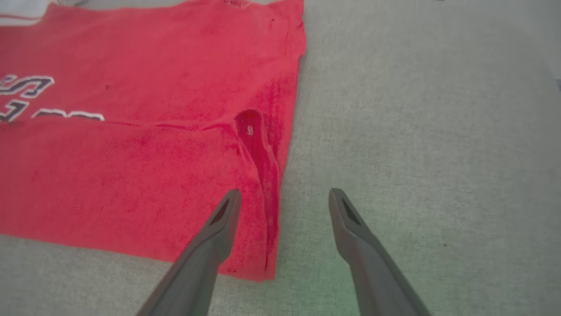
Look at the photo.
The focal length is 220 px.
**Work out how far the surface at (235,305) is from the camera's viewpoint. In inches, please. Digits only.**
5.0

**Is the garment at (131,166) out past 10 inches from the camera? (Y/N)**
N

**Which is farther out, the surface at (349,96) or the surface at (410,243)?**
surface at (349,96)

